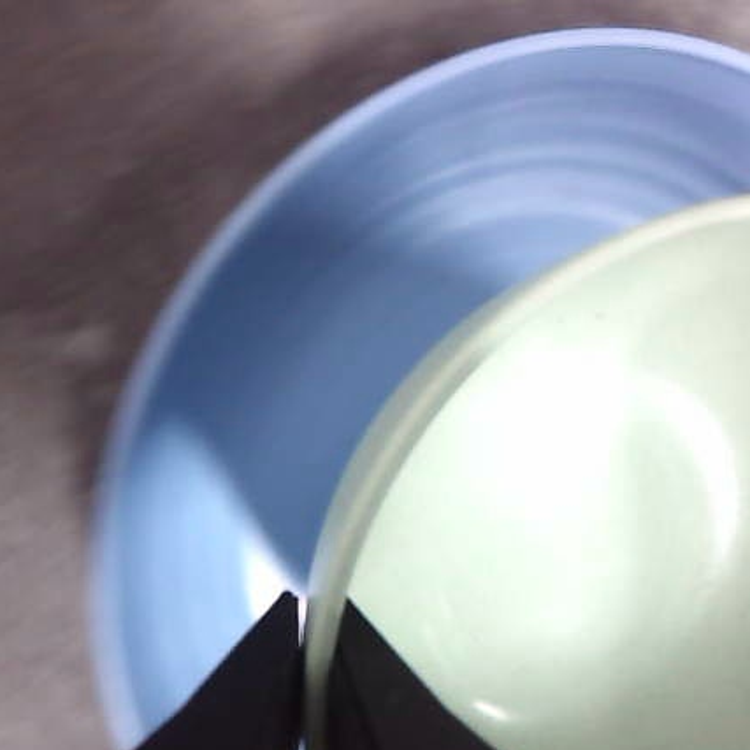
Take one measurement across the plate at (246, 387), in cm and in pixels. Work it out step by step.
Physical size ~ 16.9 cm
Opposite edges: (93, 538), (739, 53)
Size in pixels = sqrt((739 - 93)**2 + (538 - 53)**2) = 808 px
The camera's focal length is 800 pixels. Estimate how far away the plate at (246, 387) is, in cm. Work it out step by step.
Depth = focal length * physical size / size in pixels = 800 * 16.9 / 808 = 16.7 cm
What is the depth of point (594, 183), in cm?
17.4
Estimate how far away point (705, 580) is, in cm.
17.1
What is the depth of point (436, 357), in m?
0.109
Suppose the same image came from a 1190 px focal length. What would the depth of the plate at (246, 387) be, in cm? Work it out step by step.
Depth = focal length * physical size / size in pixels = 1190 * 16.9 / 808 = 24.9 cm
